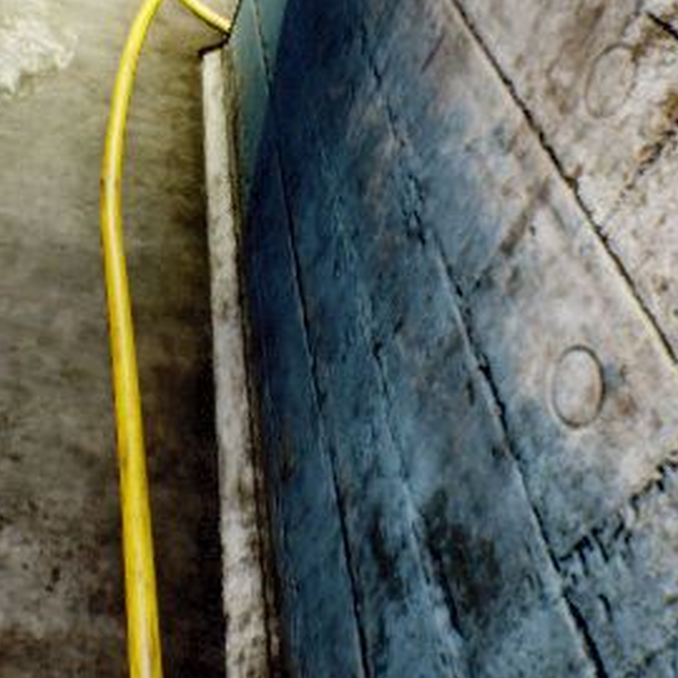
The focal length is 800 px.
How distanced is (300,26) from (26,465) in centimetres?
178

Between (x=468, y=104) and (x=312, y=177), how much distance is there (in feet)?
2.99

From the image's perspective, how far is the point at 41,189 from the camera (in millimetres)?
3142

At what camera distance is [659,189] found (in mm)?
1120

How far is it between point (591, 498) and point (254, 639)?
1305mm

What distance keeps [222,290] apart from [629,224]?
2080 mm

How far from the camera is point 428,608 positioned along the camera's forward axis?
1.55 metres

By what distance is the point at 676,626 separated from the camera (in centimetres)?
105

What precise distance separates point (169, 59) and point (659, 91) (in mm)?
3588

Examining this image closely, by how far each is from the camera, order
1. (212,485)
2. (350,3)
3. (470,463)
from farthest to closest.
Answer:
(212,485) → (350,3) → (470,463)

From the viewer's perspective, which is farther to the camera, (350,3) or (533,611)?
(350,3)

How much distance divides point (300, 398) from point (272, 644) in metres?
0.60

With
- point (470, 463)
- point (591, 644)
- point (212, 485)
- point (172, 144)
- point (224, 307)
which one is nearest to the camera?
point (591, 644)

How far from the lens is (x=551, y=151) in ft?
4.41

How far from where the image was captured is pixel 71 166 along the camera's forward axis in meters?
3.31

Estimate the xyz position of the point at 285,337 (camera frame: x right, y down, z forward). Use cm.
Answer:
(-18, -2, 249)

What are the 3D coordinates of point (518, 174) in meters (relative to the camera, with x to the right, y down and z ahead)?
(0.30, -0.30, 1.43)

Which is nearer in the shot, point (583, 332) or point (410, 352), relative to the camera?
point (583, 332)

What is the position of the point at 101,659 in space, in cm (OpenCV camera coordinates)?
(-61, 78, 216)

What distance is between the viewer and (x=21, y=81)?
3.51 meters

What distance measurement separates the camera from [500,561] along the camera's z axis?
53.9 inches

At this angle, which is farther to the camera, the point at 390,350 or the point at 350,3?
the point at 350,3

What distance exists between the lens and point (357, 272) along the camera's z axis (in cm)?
203
